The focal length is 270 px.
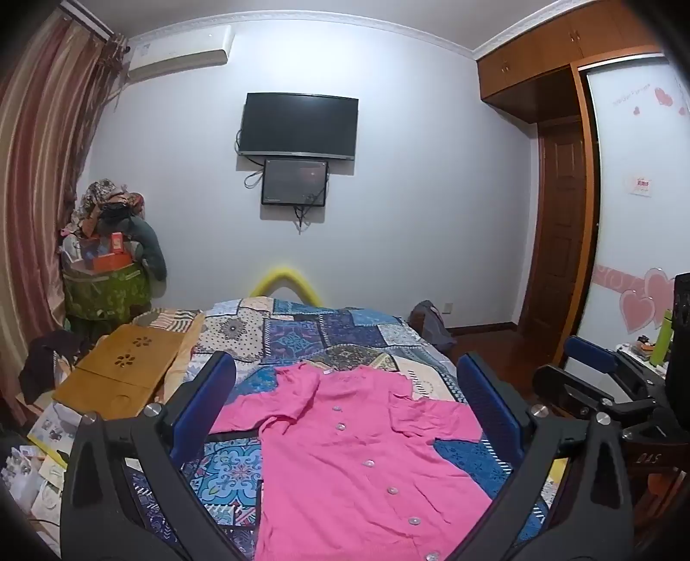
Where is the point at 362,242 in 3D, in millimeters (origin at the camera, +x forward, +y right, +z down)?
(1764, 112, -240)

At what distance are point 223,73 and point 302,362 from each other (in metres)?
1.891

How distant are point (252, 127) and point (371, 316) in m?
1.319

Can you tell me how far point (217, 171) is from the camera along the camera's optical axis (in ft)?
4.786

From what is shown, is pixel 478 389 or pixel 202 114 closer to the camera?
pixel 478 389

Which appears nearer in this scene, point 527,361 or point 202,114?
point 202,114

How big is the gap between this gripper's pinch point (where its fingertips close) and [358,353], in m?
0.583

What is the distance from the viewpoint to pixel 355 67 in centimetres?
143.2

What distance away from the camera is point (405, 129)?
1.615m

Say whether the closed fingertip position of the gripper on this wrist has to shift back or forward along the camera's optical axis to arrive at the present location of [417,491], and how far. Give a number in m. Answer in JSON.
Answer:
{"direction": "forward", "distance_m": 0.141}

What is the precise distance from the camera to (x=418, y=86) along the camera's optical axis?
1.542m

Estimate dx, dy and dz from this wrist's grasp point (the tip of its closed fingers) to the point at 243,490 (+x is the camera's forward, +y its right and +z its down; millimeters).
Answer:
(112, -133, 241)

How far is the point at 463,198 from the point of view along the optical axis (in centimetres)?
183.0

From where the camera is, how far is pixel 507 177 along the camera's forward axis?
6.118 feet

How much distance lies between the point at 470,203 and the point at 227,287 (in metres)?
1.887

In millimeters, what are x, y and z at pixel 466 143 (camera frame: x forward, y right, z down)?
(1723, 941, -1053)

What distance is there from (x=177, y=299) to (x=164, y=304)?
12.5 centimetres

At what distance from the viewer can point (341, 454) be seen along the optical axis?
338 mm

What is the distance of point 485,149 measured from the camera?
1765 millimetres

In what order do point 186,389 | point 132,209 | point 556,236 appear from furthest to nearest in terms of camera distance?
point 556,236
point 132,209
point 186,389

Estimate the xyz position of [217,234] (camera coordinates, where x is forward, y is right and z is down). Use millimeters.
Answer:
(1558, -835, -288)

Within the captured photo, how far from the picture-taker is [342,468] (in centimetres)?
30.6

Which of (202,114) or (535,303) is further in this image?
(535,303)

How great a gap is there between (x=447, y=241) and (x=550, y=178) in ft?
3.946

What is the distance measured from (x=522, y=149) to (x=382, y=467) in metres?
2.635

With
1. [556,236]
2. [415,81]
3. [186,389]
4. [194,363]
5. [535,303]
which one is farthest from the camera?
[535,303]

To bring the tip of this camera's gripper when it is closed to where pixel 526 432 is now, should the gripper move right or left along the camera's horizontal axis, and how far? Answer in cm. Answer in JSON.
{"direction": "right", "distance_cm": 5.7}
